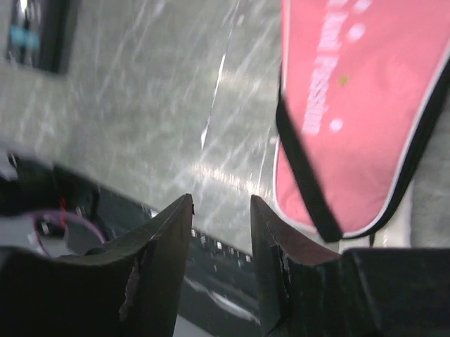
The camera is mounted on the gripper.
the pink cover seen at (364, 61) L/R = right
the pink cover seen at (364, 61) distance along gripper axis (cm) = 13
